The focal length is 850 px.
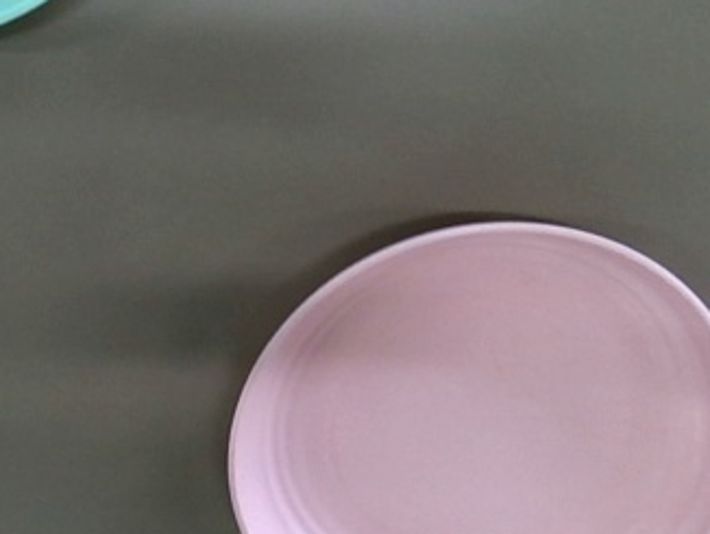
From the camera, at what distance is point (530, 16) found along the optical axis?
0.296 meters

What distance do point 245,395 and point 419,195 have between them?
0.323ft

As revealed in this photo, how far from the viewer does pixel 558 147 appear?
315 mm

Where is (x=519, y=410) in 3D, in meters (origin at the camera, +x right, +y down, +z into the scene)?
(0.065, 0.058, 0.351)

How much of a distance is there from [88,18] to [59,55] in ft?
0.054

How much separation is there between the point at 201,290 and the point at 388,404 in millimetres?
89

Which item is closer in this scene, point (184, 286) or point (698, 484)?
point (184, 286)

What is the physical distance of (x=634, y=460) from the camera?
0.359 metres

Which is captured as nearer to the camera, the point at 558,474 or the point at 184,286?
the point at 184,286

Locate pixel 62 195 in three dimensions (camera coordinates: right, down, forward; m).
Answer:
(-0.108, -0.027, 0.301)

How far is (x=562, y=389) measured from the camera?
349 millimetres

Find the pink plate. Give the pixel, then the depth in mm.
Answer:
[491, 437], 354 mm

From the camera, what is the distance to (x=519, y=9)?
0.967 feet

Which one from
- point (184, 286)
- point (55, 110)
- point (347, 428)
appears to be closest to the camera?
point (55, 110)

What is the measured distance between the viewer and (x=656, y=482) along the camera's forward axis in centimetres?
35.8

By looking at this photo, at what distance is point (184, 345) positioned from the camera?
328 millimetres

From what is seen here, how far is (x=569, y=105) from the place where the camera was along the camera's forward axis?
30.9 cm

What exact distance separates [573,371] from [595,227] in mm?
59
